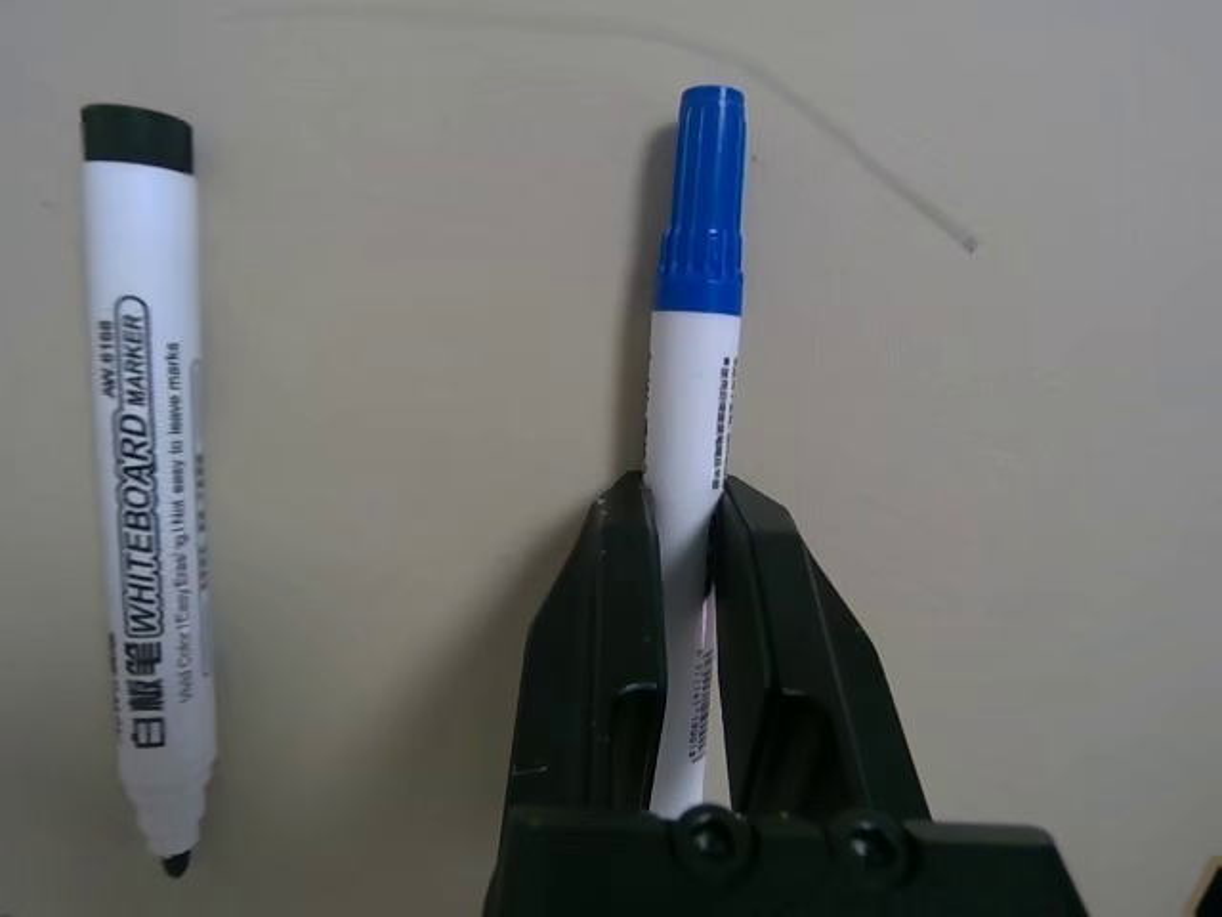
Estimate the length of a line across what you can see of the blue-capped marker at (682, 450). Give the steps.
Actual span: about 1.2 cm
Endpoints: (648, 448), (726, 453)
Span in pixels = sqrt((726 - 648)^2 + (453 - 448)^2) = 78 px
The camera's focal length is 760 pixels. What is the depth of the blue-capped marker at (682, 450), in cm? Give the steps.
Depth = focal length * actual span / span in pixels = 760 * 1.2 / 78 = 11.7 cm
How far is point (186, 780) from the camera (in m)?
0.122
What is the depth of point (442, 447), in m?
0.125
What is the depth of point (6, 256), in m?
0.113
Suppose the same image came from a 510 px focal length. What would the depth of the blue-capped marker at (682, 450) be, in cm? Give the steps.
Depth = focal length * actual span / span in pixels = 510 * 1.2 / 78 = 7.8 cm
